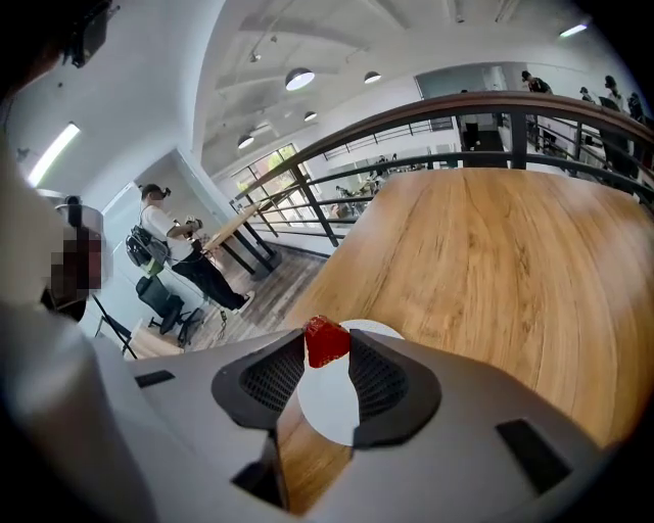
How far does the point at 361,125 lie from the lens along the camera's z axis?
0.559m

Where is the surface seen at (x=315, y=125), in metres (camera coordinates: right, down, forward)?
(-0.420, -5.236, 4.788)

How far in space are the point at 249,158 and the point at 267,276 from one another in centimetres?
471.9

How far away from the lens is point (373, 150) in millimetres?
4441

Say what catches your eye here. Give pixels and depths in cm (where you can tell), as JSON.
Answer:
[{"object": "plate", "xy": [329, 414]}, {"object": "railing", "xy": [450, 113]}, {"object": "wooden table", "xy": [491, 267]}, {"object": "red strawberry", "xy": [327, 340], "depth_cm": 9.4}]

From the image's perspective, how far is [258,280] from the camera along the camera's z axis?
2002mm

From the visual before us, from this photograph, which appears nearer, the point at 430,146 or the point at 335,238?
the point at 335,238

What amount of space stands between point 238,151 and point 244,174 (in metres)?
0.906

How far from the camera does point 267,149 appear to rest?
4510mm

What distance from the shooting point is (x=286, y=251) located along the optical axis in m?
2.125

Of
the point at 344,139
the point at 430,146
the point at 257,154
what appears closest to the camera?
the point at 344,139

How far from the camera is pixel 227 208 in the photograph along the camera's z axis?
7.226ft

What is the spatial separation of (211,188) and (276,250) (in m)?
1.435

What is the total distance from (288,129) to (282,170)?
16.328 ft

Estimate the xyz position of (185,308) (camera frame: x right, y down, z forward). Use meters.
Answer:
(-2.400, 0.795, 2.058)

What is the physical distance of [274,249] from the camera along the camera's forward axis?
2303 millimetres

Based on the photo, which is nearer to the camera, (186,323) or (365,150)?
(186,323)

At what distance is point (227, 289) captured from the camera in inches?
62.93
